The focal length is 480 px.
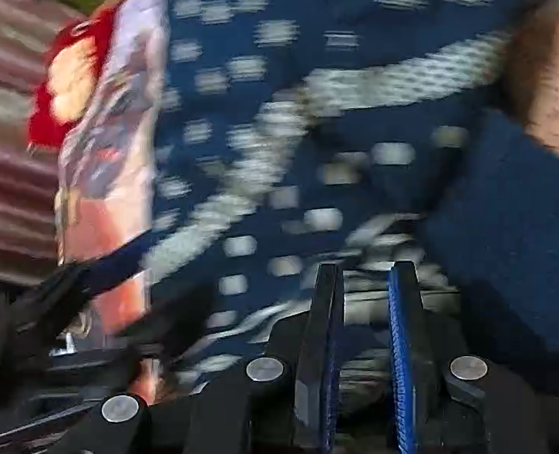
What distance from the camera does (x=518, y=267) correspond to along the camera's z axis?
14.3cm

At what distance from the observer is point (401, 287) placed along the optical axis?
0.340 ft

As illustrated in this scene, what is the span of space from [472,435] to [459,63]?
0.13 metres

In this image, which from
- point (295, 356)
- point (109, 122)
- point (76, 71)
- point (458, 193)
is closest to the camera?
point (295, 356)

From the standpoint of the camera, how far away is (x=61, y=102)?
74.2 cm

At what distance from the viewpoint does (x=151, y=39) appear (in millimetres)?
532

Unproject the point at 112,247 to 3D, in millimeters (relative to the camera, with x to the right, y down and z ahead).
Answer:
(-195, 29, 528)

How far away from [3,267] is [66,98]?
1.33m

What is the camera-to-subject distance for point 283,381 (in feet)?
0.27

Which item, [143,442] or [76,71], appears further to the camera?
[76,71]

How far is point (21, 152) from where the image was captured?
1.67 metres

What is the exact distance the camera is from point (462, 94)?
157 mm

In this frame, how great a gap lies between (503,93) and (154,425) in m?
0.18

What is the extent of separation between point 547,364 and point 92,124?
58.3cm

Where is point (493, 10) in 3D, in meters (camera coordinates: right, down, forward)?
(0.079, -0.080, 0.150)

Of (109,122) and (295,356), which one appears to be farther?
(109,122)

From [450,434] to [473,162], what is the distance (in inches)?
4.54

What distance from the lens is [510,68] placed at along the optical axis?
0.588 ft

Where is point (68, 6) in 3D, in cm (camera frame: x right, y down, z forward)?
(-92.0, -85.5, 167.5)

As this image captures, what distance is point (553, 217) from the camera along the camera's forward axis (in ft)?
0.45

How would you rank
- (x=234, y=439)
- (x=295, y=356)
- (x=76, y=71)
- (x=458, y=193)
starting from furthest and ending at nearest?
(x=76, y=71) → (x=458, y=193) → (x=295, y=356) → (x=234, y=439)

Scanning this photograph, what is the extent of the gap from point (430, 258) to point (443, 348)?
0.269 ft

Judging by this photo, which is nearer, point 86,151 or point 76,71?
point 86,151
